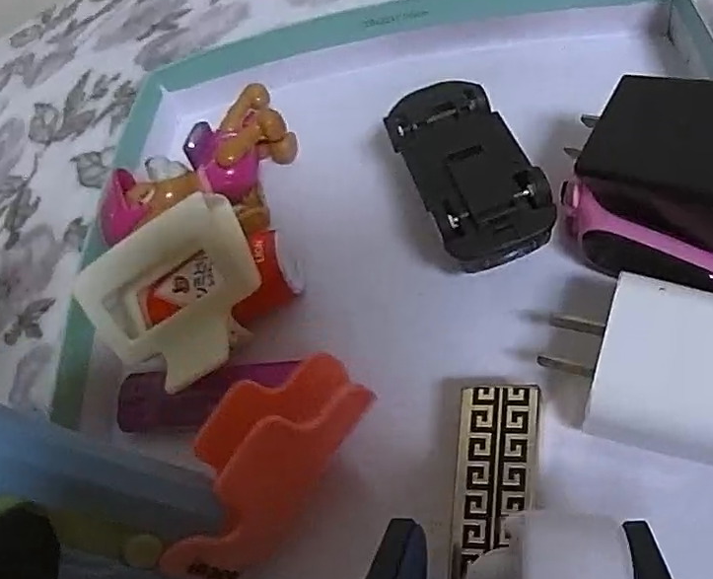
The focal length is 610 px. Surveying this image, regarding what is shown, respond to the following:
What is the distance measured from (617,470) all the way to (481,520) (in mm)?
41

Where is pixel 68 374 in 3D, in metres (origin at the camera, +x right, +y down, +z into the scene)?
(-0.100, 0.025, 0.191)

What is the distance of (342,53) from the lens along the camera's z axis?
0.813 feet

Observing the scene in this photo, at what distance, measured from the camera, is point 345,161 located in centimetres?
22.6

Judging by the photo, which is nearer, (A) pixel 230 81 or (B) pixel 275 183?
(B) pixel 275 183

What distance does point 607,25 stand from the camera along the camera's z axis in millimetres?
220

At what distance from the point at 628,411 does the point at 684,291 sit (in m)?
0.034

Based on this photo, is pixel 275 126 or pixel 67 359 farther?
pixel 275 126

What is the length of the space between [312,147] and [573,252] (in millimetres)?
111

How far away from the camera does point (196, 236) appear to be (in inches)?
6.61

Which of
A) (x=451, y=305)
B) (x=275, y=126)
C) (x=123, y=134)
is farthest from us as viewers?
(x=123, y=134)

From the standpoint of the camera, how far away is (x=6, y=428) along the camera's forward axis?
0.354 ft

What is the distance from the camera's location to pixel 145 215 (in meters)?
0.202

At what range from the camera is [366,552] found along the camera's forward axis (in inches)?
6.07

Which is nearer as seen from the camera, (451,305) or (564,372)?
(564,372)

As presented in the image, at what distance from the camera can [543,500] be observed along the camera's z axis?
5.72 inches

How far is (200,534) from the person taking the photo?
0.140 metres

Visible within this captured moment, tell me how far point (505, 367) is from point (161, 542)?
105 mm

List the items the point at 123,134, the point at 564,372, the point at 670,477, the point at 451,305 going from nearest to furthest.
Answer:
1. the point at 670,477
2. the point at 564,372
3. the point at 451,305
4. the point at 123,134

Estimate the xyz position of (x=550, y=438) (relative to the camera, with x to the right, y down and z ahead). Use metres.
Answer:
(0.051, 0.040, 0.153)

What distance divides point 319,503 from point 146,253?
86 millimetres

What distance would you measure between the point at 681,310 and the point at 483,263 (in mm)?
57

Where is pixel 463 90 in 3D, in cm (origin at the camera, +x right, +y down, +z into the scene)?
(3.3, -6.7, 19.3)
